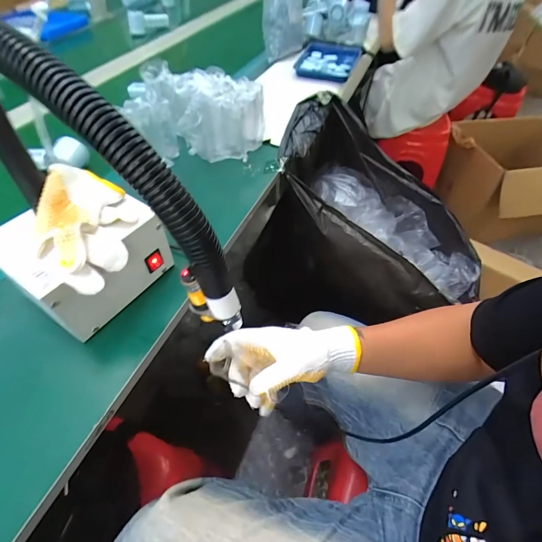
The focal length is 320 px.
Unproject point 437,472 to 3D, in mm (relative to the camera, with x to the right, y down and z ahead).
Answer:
(208, 251, 399)

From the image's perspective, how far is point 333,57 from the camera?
3.403 feet

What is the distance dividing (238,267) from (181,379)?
45.0 centimetres

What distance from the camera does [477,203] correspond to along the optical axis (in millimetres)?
1325

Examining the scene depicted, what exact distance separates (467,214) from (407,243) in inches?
25.11

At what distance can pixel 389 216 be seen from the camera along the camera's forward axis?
33.23 inches

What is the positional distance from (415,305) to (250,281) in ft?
1.903

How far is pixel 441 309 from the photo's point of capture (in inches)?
17.80

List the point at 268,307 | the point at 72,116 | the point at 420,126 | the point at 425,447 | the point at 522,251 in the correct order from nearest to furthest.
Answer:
the point at 72,116
the point at 425,447
the point at 268,307
the point at 420,126
the point at 522,251

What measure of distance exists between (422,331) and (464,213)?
112.1cm

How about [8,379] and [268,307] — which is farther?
[268,307]

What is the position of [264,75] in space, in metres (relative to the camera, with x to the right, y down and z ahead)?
(-0.021, -0.608, 0.996)

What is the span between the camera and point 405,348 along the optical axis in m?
0.422

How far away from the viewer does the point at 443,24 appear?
1026 millimetres

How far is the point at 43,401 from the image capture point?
375 mm

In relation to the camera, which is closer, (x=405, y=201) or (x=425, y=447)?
(x=425, y=447)

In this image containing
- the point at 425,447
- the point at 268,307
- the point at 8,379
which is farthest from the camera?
the point at 268,307

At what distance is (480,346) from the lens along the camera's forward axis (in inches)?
15.40

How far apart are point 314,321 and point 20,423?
465 millimetres

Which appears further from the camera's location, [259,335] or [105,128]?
[259,335]

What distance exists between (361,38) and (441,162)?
23.79 inches

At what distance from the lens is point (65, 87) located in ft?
0.607

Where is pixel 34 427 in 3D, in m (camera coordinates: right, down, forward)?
(-0.269, 0.179, 0.365)
